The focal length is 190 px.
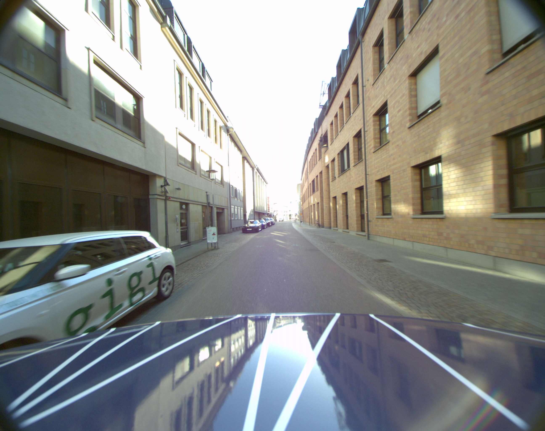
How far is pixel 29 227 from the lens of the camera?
4939mm

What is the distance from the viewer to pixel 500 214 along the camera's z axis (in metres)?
4.92

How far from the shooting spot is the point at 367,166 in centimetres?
1171

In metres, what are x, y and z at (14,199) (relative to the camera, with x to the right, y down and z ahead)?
(-6.35, -0.44, 4.69)

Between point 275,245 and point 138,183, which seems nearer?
point 138,183

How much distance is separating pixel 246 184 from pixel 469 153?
2780cm

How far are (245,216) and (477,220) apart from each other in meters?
27.5

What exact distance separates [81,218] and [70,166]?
65.1 inches

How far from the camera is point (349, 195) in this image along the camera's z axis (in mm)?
14947

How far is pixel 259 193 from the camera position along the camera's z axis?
1785 inches

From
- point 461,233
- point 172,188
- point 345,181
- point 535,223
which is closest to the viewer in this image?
point 535,223

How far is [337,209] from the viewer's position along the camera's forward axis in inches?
711

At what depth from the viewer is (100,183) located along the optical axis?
6893mm

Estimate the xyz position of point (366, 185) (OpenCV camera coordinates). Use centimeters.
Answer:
(566, -193, 1161)

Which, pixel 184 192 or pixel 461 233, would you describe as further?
pixel 184 192

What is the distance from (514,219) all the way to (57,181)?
12371 mm

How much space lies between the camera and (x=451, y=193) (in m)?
6.06

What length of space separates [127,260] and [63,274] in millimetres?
795

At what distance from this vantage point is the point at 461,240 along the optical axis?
579cm

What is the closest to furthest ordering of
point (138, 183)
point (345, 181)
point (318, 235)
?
point (138, 183) < point (345, 181) < point (318, 235)

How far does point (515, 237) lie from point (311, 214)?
28900 mm

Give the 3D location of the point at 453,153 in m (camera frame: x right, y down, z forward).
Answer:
(5.58, -1.98, 5.92)

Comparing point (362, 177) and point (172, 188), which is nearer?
point (172, 188)
